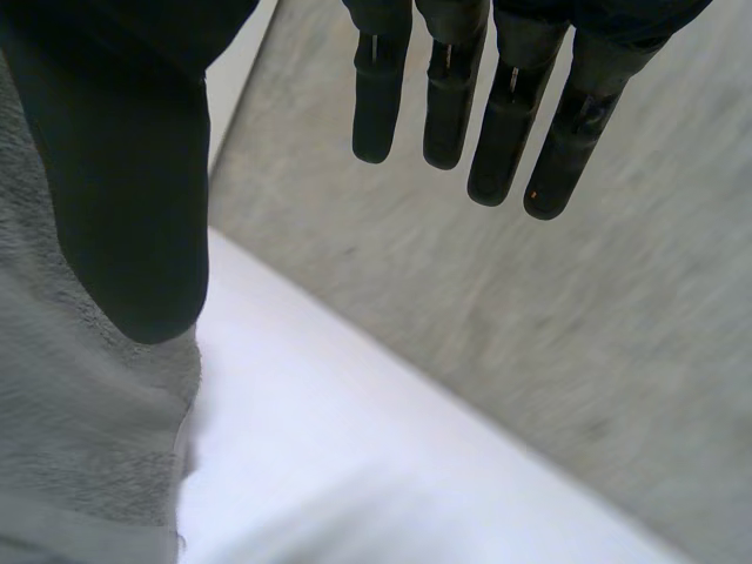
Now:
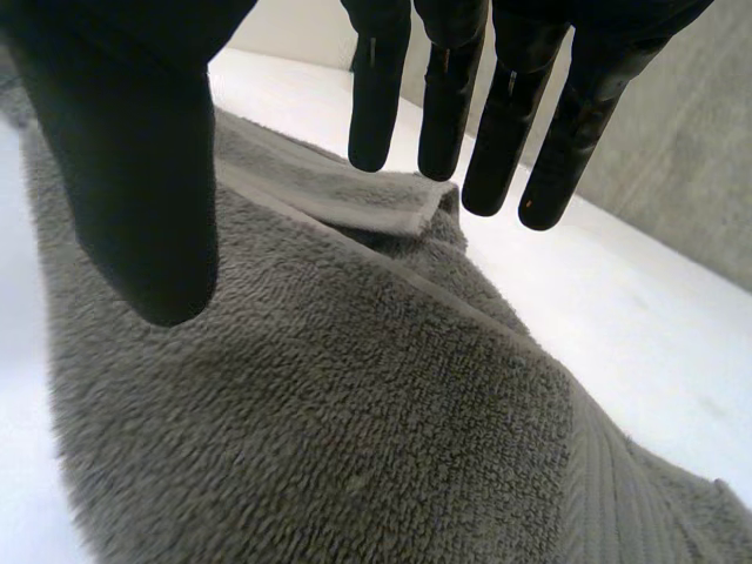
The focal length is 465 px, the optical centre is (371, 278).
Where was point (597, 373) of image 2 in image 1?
out of view
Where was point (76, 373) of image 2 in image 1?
out of view
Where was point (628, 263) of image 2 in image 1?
[424, 441]
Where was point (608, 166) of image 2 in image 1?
[420, 332]
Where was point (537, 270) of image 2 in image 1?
[316, 469]
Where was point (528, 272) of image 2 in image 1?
[304, 473]
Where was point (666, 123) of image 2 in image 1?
[464, 299]
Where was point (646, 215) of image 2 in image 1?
[454, 380]
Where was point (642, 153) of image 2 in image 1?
[447, 323]
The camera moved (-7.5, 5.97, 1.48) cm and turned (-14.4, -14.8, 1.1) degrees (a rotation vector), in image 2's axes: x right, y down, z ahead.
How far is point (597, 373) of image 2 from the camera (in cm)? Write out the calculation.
Match in image 1: out of view, so can't triangulate
Depth ≈ 27.0 cm
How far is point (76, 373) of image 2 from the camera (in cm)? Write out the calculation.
Match in image 1: out of view, so can't triangulate
Depth ≈ 15.4 cm
